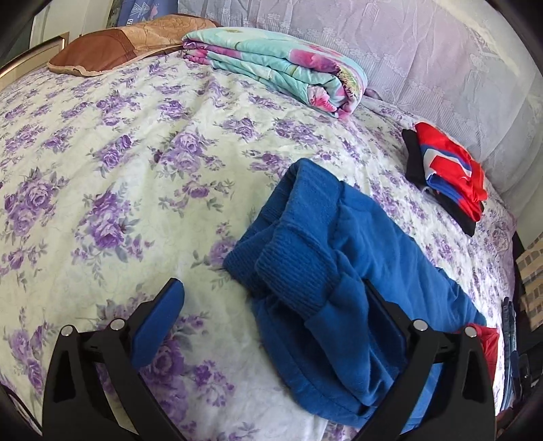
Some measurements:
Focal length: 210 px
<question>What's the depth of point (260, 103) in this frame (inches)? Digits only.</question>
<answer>11.0</answer>
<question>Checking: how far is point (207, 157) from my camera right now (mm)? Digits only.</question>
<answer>175</answer>
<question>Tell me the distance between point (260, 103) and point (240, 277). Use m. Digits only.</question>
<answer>0.270</answer>
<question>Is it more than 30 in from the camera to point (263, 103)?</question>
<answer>no</answer>
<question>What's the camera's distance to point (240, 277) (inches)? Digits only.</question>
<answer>4.3</answer>
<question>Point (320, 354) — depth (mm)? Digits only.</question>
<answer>83</answer>
